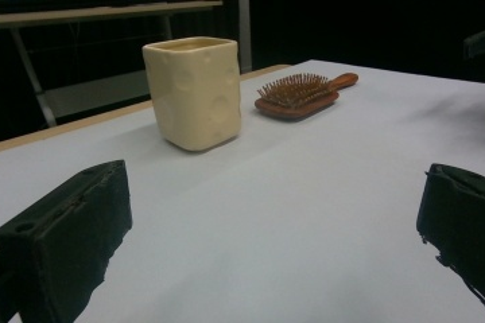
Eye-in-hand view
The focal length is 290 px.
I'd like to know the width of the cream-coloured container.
approximately 98 millimeters
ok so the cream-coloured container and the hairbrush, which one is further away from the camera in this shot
the hairbrush
